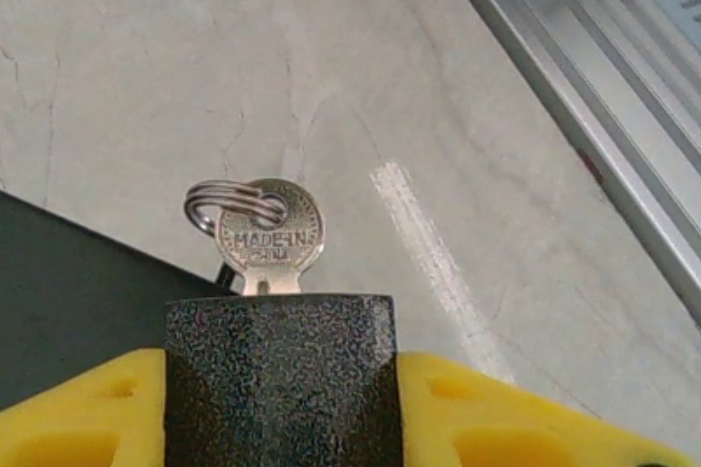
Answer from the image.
Question: need to line the fingers up with the aluminium rail at x=640, y=98, which way, left or right? Tell me briefly.
Answer: Right, judging by the image.

Question: Would a 3 cm advance of the TCP along its approach vector fall short of the key at x=273, y=233? Reply YES or NO.
Answer: NO

Question: Forward gap along the gripper's axis between gripper tips and the aluminium rail at x=640, y=98? In cm, please. Tell me briefly.
Answer: Roughly 25.9 cm ahead of the tips.

Question: Looking at this photo, what's the depth of the padlock at x=284, y=411? In cm, please. Answer in a sentence.
Answer: I'd estimate 8.1 cm.

